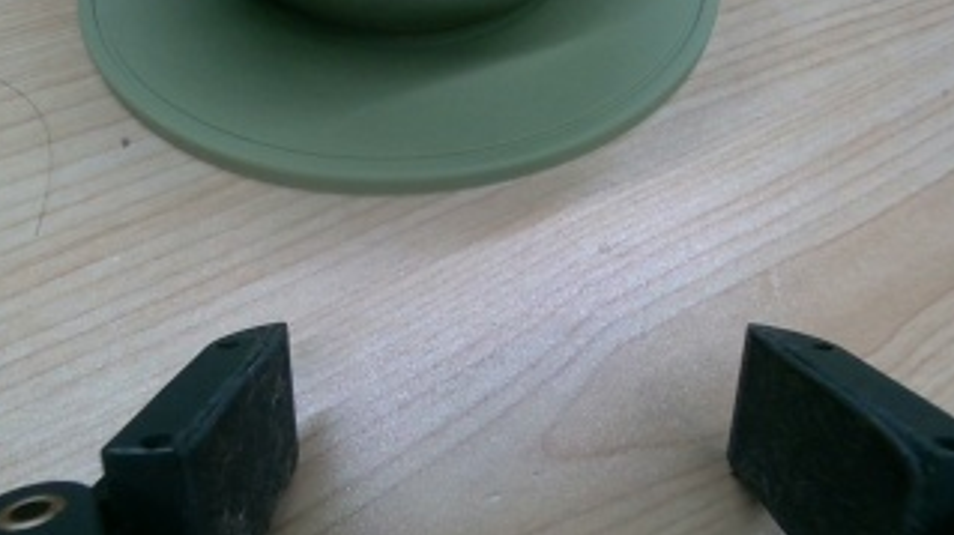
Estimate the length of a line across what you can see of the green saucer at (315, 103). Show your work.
True span ≈ 12.7 cm
Edge pixels: (109, 82), (680, 82)
Apparent span = 680 - 109 = 571 px
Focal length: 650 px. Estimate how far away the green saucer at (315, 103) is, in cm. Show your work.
Depth = focal length · true span / apparent span = 650 · 12.7 / 571 = 14.5 cm
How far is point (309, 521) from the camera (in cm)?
10.0
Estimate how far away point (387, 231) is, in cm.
12.7
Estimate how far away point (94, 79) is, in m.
0.149
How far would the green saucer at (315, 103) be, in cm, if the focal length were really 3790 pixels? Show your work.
Depth = focal length · true span / apparent span = 3790 · 12.7 / 571 = 84.3 cm
